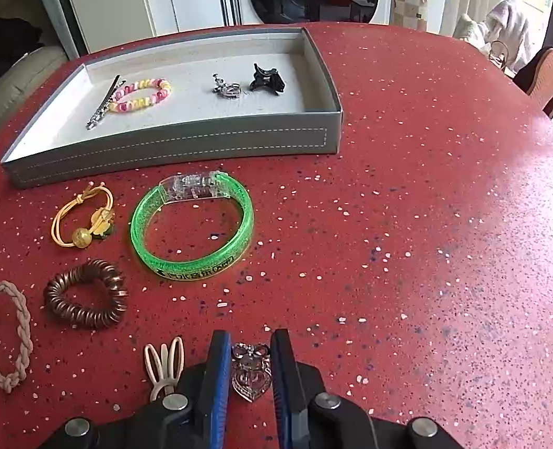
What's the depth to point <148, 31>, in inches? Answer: 34.0 in
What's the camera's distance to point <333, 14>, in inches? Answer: 42.5 in
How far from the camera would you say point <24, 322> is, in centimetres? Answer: 14.4 cm
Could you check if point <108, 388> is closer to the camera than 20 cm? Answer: Yes
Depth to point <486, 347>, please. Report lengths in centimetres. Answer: 13.9 cm
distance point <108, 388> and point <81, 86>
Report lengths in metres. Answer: 0.379 m
